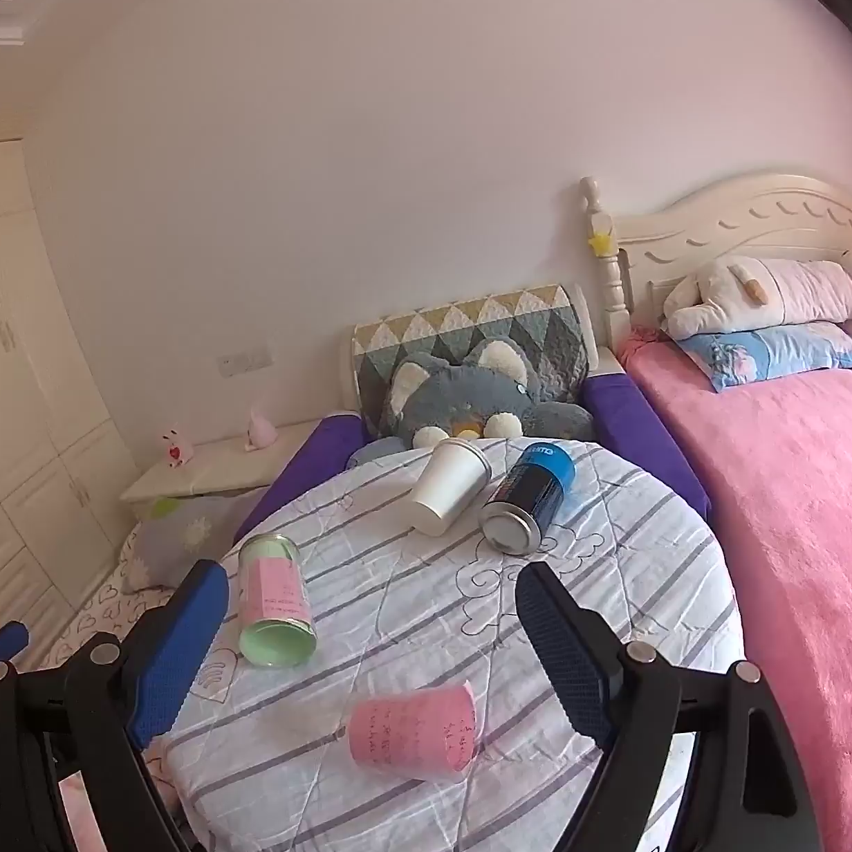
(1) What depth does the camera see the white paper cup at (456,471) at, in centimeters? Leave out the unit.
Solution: 45
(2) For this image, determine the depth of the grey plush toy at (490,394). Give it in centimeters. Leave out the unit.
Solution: 102
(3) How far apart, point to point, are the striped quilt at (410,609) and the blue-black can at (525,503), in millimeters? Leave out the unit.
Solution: 141
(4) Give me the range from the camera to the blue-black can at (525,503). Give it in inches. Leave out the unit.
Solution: 14
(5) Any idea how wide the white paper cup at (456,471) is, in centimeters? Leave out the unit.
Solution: 6
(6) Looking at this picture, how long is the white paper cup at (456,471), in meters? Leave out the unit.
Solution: 0.11
